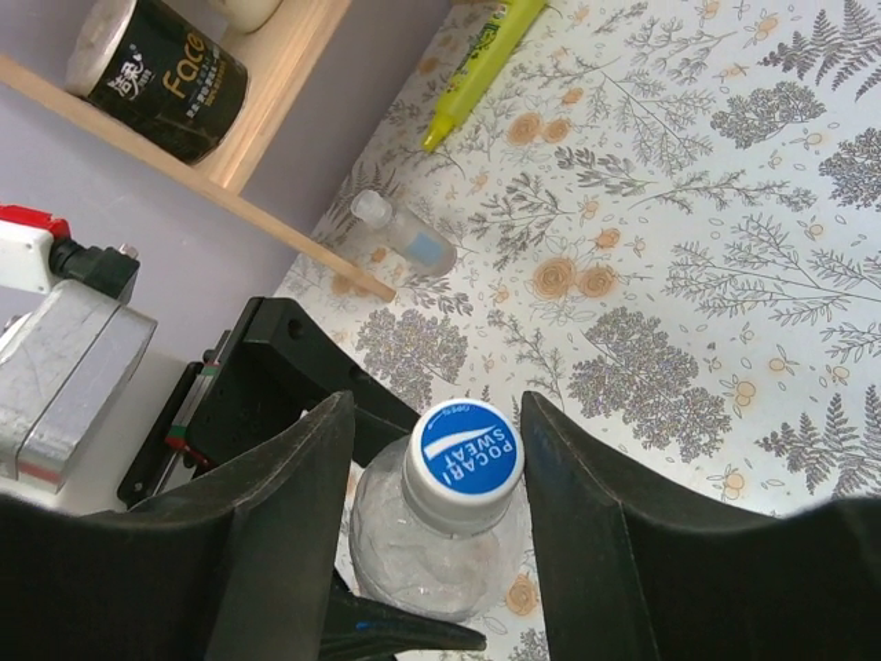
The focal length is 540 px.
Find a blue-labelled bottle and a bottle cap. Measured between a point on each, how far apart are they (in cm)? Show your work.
Blue-labelled bottle: pixel (438, 526), depth ≈ 14.4 cm
Bottle cap: pixel (463, 464), depth ≈ 13.3 cm
Difference across the image ≈ 2.0 cm
Depth difference = 14.4 - 13.3 = 1.1 cm
Distance = √(difference across the image² + depth difference²) = √(2.0² + 1.1²) = 2.3 cm
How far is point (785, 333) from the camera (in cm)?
34.8
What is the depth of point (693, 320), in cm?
38.6
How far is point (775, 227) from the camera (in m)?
0.37
